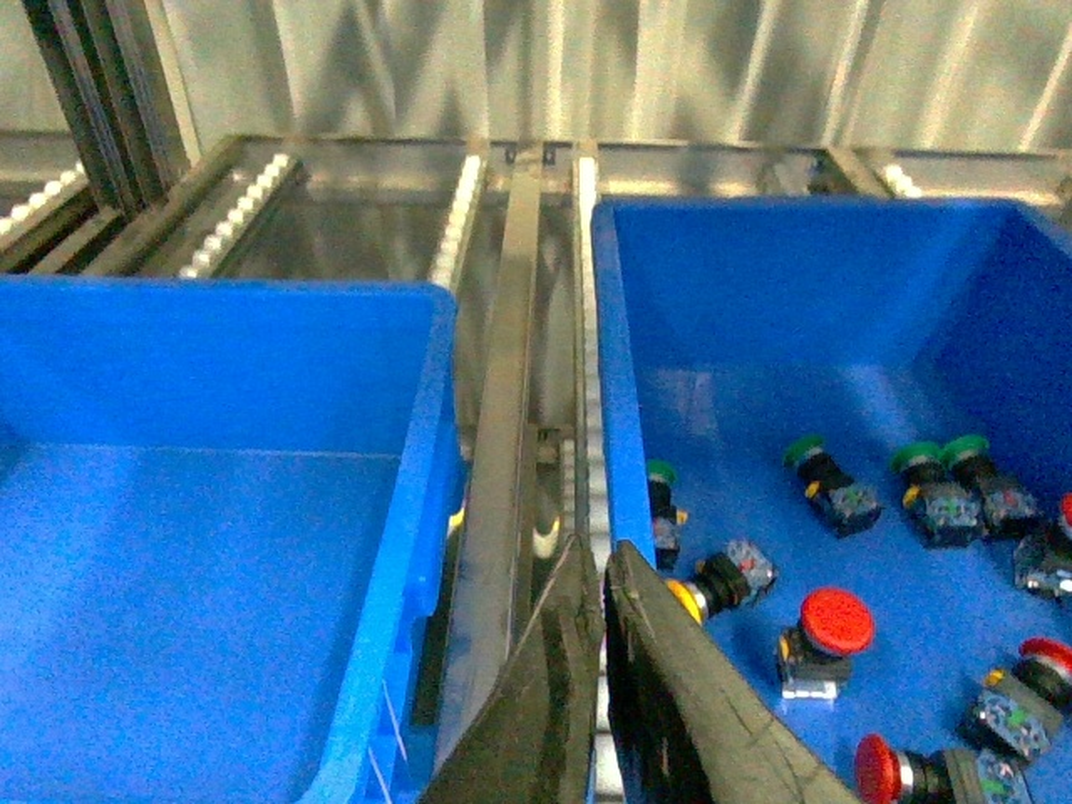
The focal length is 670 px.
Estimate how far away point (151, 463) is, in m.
0.552
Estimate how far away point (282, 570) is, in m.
0.481
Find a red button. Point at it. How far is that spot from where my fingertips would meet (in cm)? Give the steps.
Where the fingertips would meet: at (593, 553), depth ≈ 10.2 cm
Red button: at (834, 618), depth ≈ 38.8 cm
Ahead = object depth − fingertip depth = 38.8 − 10.2 = 28.6 cm
Right of the fingertips ≈ 16.6 cm
Down from the fingertips ≈ 9.9 cm
Straight-line distance = √(ahead² + right² + down²) = √(28.6² + 16.6² + 9.9²) = 34.5 cm
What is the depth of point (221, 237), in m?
0.839
